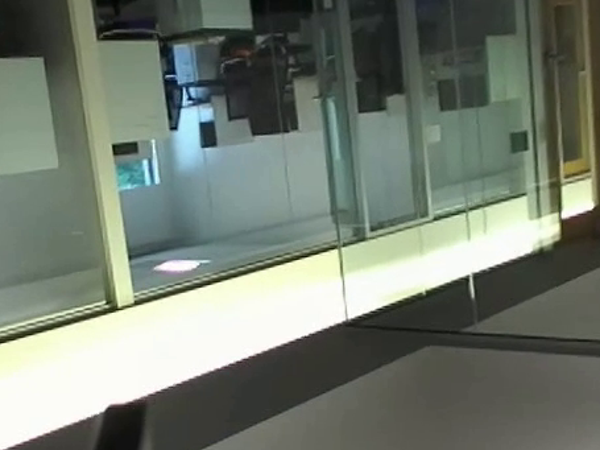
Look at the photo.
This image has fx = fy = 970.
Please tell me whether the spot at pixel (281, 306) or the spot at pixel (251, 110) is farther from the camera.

The spot at pixel (251, 110).

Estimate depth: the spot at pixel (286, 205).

5.97 meters.

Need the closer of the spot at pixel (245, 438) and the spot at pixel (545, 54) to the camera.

The spot at pixel (245, 438).

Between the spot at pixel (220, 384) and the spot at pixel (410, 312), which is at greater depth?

The spot at pixel (410, 312).

